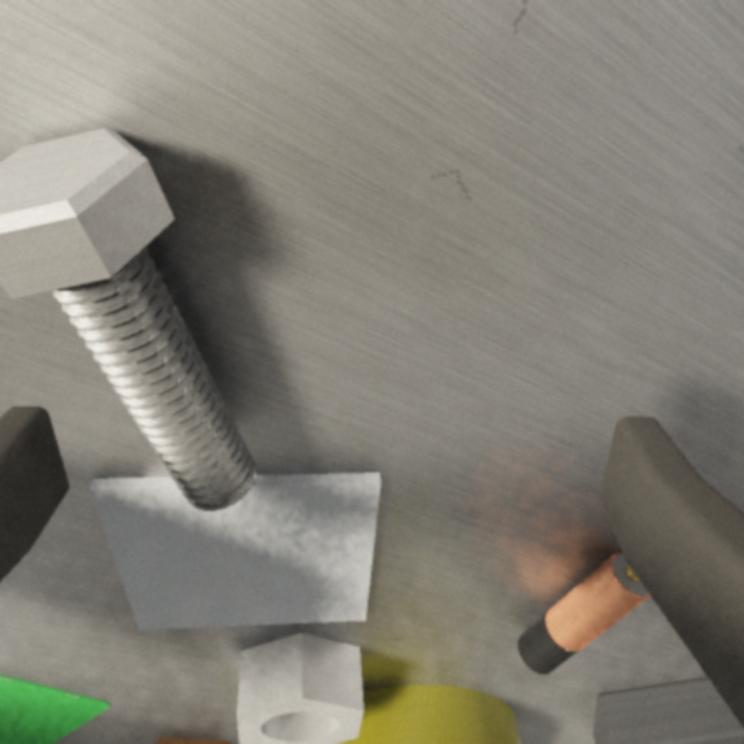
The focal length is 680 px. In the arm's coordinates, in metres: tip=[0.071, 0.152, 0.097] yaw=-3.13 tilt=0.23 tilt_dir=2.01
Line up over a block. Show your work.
Block: at (667, 715)
Spot straight below the gripper: (328, 366)
Offset right in the image ≈ 0.120 m
Offset up in the image ≈ -0.176 m
Image right, in the arm's axes = (cos(yaw), sin(yaw)) = (cos(-3.13), sin(-3.13)) = (-1.000, -0.012)
Image up, in the arm's axes = (-sin(yaw), cos(yaw)) = (0.012, -1.000)
Move = offset right * image right + offset up * image up = 0.120 * (-1.000, -0.012) + (-0.176) * (0.012, -1.000) = (-0.122, 0.175) m
Goal = tip + move = (0.071, 0.152) + (-0.122, 0.175) = (-0.051, 0.327) m
Length of the move = sqrt((-0.122)^2 + 0.175^2) = 0.213 m
Lined up before moving (within 0.02 m)? 0.213 >= 0.02, so no
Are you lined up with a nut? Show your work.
Nut: at (299, 685)
Spot straight below the gripper: (328, 366)
Offset right in the image ≈ -0.014 m
Offset up in the image ≈ -0.113 m
Image right, in the arm's axes = (cos(yaw), sin(yaw)) = (cos(-3.13), sin(-3.13)) = (-1.000, -0.012)
Image up, in the arm's axes = (-sin(yaw), cos(yaw)) = (0.012, -1.000)
Move = offset right * image right + offset up * image up = -0.014 * (-1.000, -0.012) + (-0.113) * (0.012, -1.000) = (0.013, 0.113) m
Goal = tip + move = (0.071, 0.152) + (0.013, 0.113) = (0.084, 0.265) m
Length of the move = sqrt(0.013^2 + 0.113^2) = 0.114 m
Lined up (within 0.02 m)? 0.114 >= 0.02, so no
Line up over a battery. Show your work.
Battery: at (582, 616)
Spot straight below the gripper: (328, 366)
Offset right in the image ≈ 0.070 m
Offset up in the image ≈ -0.094 m
Image right, in the arm's axes = (cos(yaw), sin(yaw)) = (cos(-3.13), sin(-3.13)) = (-1.000, -0.012)
Image up, in the arm's axes = (-sin(yaw), cos(yaw)) = (0.012, -1.000)
Move = offset right * image right + offset up * image up = 0.070 * (-1.000, -0.012) + (-0.094) * (0.012, -1.000) = (-0.071, 0.093) m
Goal = tip + move = (0.071, 0.152) + (-0.071, 0.093) = (0.000, 0.245) m
Length of the move = sqrt((-0.071)^2 + 0.093^2) = 0.117 m
Lined up before moving (within 0.02 m)? 0.117 >= 0.02, so no
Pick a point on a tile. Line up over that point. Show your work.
Tile: at (244, 551)
Spot straight below the gripper: (328, 366)
Offset right in the image ≈ -0.025 m
Offset up in the image ≈ -0.061 m
Image right, in the arm's axes = (cos(yaw), sin(yaw)) = (cos(-3.13), sin(-3.13)) = (-1.000, -0.012)
Image up, in the arm's axes = (-sin(yaw), cos(yaw)) = (0.012, -1.000)
Move = offset right * image right + offset up * image up = -0.025 * (-1.000, -0.012) + (-0.061) * (0.012, -1.000) = (0.024, 0.061) m
Goal = tip + move = (0.071, 0.152) + (0.024, 0.061) = (0.095, 0.213) m
Length of the move = sqrt(0.024^2 + 0.061^2) = 0.066 m
Lined up before moving (within 0.02 m)? 0.066 >= 0.02, so no
